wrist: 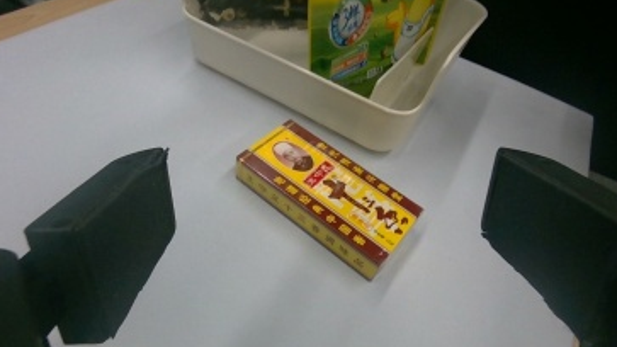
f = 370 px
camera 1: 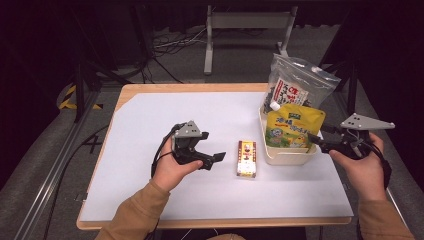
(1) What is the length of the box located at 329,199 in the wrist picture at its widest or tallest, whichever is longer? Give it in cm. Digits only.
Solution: 12.1
